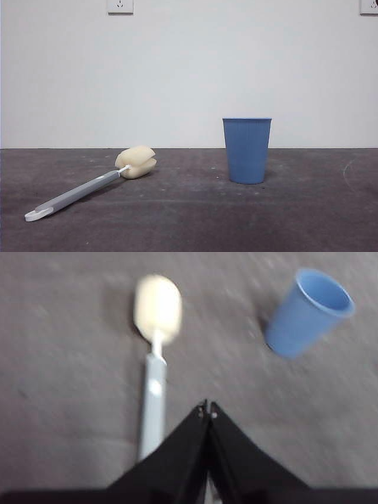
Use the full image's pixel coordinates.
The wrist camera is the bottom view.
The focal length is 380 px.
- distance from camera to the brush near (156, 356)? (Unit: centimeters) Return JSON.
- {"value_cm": 42.7}
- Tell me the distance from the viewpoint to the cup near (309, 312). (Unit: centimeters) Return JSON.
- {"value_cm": 47.1}
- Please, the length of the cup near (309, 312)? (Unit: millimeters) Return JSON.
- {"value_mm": 125}
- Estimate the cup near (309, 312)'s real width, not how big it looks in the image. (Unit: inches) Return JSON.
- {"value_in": 2.8}
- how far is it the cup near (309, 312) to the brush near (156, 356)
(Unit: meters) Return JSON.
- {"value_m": 0.193}
